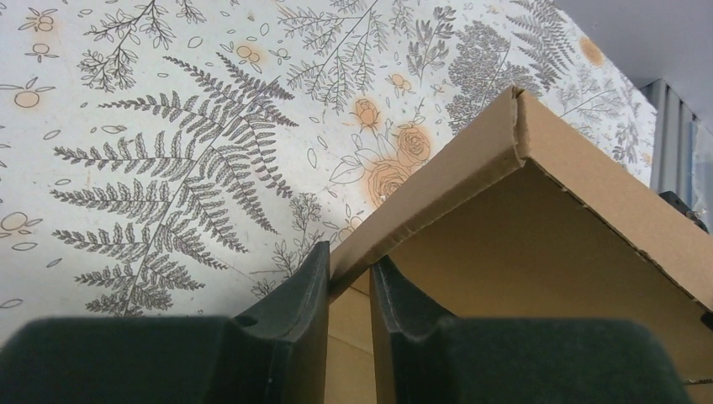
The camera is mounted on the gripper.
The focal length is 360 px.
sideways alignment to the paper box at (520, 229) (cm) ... right: 6.5
